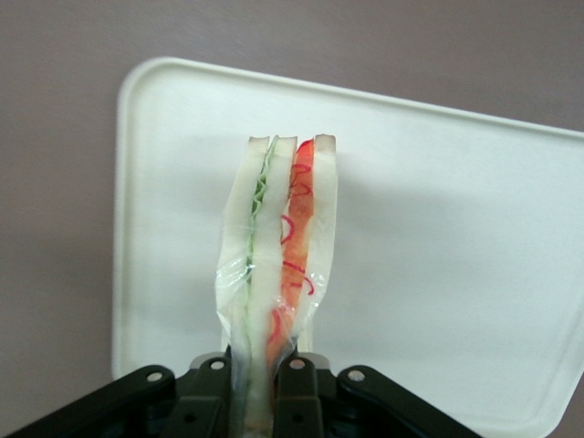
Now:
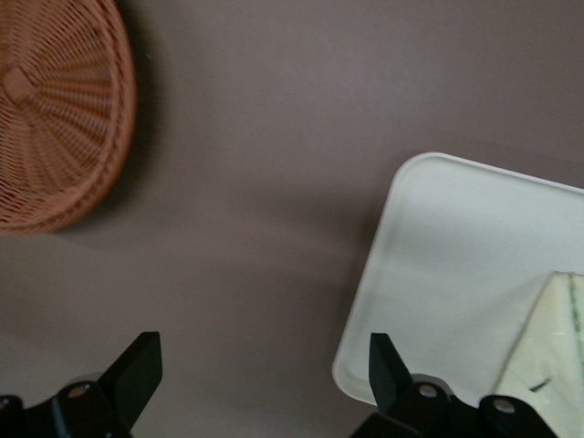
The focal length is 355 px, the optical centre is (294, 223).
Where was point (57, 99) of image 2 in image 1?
out of view
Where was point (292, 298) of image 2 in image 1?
[41, 292]
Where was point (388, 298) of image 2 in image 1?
[165, 272]
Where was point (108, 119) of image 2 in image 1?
out of view
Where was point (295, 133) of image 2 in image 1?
out of view
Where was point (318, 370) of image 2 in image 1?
[105, 380]
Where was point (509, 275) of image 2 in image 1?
hidden
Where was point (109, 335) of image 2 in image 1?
out of view
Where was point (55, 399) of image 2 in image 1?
on the gripper
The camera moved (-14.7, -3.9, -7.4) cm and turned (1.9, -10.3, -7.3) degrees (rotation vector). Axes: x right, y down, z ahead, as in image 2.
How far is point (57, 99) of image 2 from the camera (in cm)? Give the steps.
Match in image 1: out of view, so can't triangulate
Estimated depth ≈ 34.9 cm
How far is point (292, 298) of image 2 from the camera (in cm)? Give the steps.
Match in image 1: (41, 292)
Lens distortion: small
Corrected for the turn = (41, 292) rotated by (-1.9, 10.3, 7.3) degrees = (120, 271)
Shift in x = 120 - 292 = -172 px
Pixels from centre = 120 - 294 = -174 px
Depth = (focal length × move right - pixels from centre × move ahead) / shift = (355 × (-14.7) - (-174) × (-7.4)) / (-172) = (-5218.5 - 1287.6) / (-172) = -6506.1 / (-172) = 37.8 cm
